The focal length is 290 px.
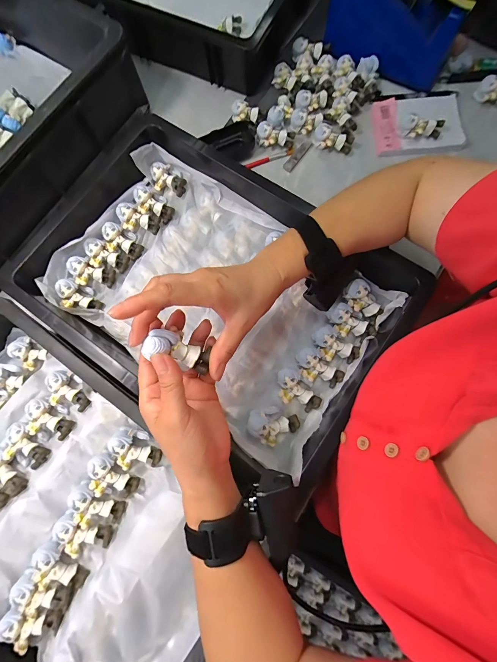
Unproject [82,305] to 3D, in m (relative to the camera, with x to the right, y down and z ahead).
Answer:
(-0.229, -0.036, 0.403)

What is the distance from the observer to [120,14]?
453mm

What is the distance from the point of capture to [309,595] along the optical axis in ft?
2.325

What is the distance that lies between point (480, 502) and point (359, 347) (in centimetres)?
20.7

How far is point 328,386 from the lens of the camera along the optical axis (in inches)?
14.87

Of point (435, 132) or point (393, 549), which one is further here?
point (435, 132)

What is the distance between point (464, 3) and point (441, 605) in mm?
625

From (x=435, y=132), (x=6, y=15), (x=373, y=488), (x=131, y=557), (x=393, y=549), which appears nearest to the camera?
(x=393, y=549)

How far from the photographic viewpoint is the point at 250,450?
346 mm

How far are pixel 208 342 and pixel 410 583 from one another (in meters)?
0.233

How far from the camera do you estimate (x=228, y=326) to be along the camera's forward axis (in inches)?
10.46

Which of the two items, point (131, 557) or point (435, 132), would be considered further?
point (435, 132)

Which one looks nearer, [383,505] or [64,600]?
[383,505]

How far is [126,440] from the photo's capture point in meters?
0.338

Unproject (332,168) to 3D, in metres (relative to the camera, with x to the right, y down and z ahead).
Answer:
(0.136, -0.263, 0.470)

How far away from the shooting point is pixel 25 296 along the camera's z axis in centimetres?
35.3

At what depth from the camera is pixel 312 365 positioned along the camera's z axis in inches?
14.45

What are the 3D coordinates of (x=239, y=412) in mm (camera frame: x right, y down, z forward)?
(-11, 106, 380)

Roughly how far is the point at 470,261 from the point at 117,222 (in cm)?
43.6

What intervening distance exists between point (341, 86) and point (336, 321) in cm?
38.6

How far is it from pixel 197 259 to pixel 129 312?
0.229 m

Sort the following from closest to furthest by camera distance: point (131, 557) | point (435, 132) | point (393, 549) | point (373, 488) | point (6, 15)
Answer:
point (393, 549)
point (373, 488)
point (131, 557)
point (435, 132)
point (6, 15)

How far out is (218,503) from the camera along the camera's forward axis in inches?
9.31
